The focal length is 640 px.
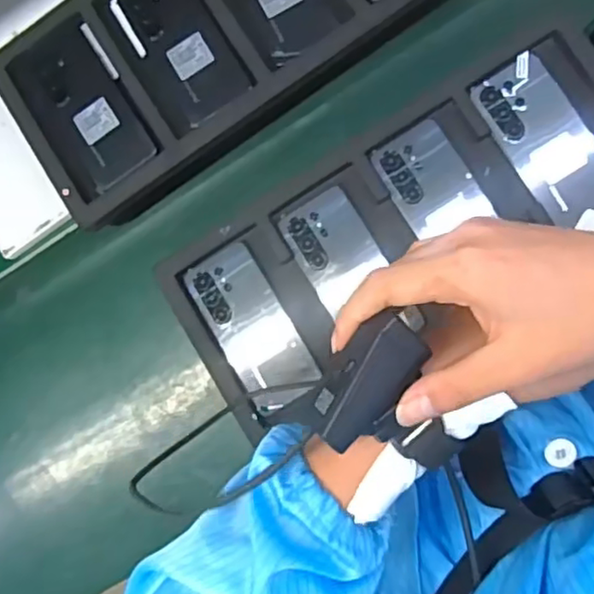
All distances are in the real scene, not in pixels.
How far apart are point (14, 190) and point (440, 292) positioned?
0.631 metres

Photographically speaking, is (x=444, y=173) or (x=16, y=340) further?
(x=16, y=340)

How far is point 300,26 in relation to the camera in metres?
0.636

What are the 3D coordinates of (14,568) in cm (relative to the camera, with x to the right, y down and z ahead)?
(-34.8, 33.2, 81.5)

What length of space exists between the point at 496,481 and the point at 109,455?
50.4 centimetres

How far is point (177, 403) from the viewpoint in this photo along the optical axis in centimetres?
76.8

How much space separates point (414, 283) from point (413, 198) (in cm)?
35.0

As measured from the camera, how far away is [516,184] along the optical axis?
0.622 meters

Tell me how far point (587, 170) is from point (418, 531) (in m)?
0.371

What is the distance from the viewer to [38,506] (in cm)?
79.8

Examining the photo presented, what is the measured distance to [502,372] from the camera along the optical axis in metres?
0.305

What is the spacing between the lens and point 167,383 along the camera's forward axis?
30.28 inches

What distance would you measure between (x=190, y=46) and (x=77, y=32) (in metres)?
0.128

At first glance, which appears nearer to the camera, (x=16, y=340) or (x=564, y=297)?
(x=564, y=297)

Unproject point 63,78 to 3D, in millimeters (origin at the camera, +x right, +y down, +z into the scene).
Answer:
(-251, -236, 679)

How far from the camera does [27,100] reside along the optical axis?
26.61 inches

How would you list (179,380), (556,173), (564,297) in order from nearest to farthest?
(564,297) → (556,173) → (179,380)

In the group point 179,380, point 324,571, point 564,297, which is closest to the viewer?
point 564,297

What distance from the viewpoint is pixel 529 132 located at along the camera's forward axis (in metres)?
0.617

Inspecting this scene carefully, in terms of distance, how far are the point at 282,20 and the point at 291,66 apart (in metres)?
0.050

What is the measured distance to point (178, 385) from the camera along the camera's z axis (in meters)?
0.769

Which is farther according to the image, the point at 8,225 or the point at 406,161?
the point at 8,225

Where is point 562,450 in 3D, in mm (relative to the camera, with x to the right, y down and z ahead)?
(175, 100, 430)
